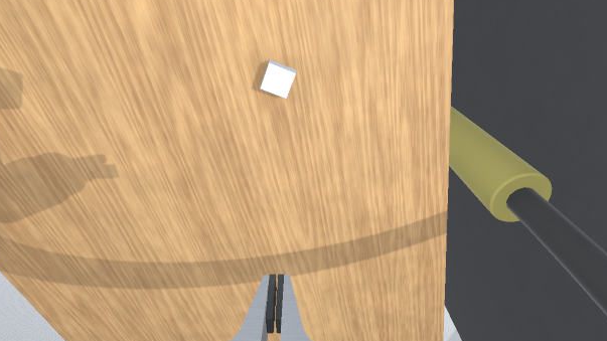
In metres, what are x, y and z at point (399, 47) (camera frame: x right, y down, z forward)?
(0.116, -0.149, 0.392)

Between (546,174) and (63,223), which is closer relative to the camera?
(63,223)

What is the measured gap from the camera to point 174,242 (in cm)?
53.3

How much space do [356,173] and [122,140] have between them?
0.33m

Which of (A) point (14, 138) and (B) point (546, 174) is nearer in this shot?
(A) point (14, 138)

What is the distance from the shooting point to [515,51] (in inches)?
29.06

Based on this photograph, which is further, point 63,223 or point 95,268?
point 95,268

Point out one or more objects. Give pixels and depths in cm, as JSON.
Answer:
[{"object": "block", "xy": [278, 78], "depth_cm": 38.5}]

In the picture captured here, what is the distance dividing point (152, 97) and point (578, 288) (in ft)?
2.91

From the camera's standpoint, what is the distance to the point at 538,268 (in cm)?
81.8

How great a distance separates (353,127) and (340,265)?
0.26m

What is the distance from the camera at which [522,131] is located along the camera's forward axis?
77.0cm

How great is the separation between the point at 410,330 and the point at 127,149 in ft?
2.08

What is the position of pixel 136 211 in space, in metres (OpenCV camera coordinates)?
(-0.259, 0.064, 0.498)

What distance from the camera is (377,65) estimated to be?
1.318 ft

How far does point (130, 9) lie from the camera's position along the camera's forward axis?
358mm

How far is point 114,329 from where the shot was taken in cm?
63.9

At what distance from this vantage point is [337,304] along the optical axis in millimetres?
626
